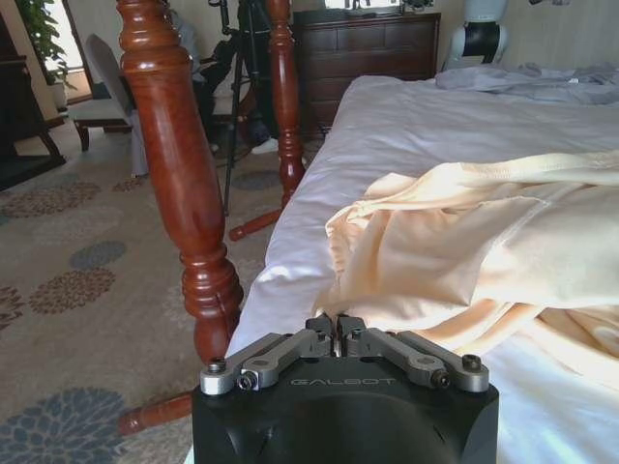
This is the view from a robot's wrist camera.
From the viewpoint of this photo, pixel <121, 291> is 1.481 meters away.
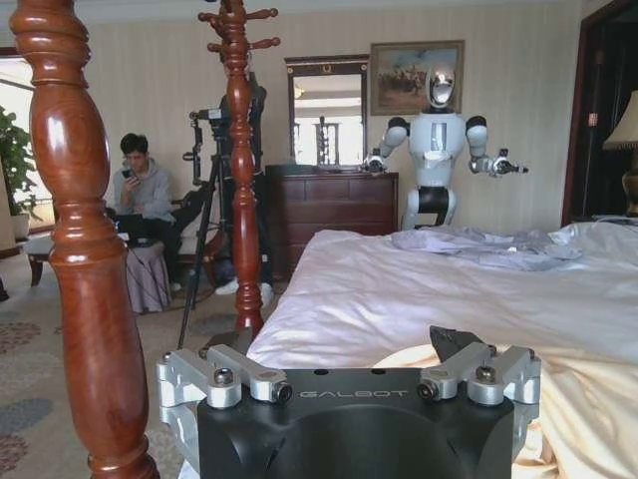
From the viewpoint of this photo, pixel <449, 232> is 1.513 meters away.
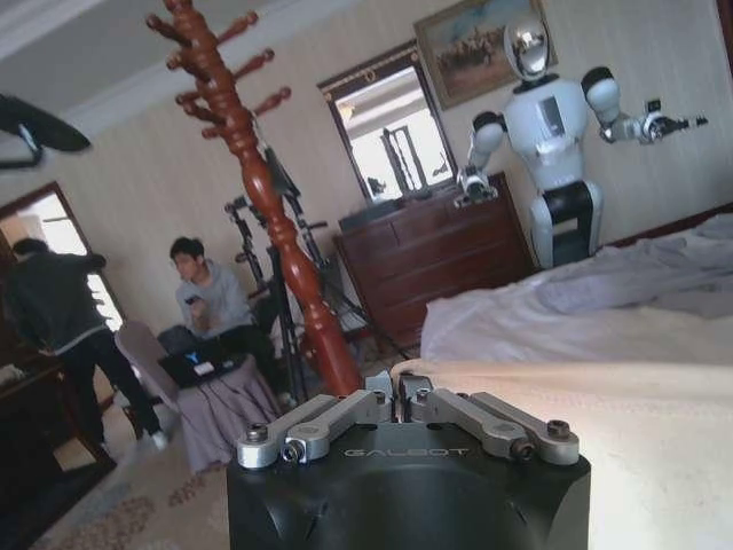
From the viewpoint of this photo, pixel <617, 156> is 3.116 meters away.
